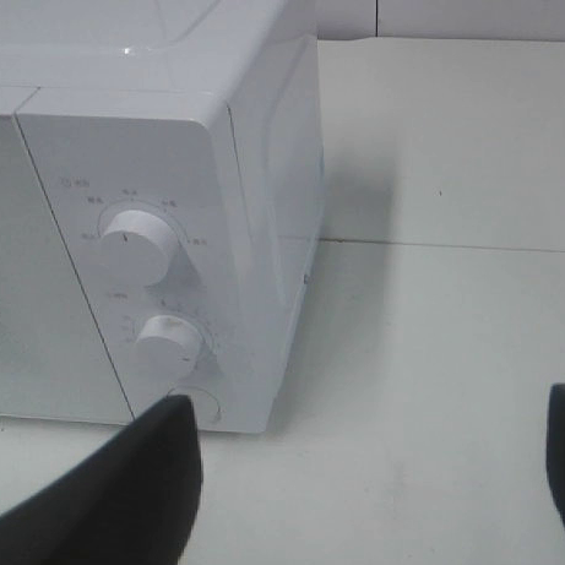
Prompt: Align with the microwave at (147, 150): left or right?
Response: left

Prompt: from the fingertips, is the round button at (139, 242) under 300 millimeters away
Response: yes

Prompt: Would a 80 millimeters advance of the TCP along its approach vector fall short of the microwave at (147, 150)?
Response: yes

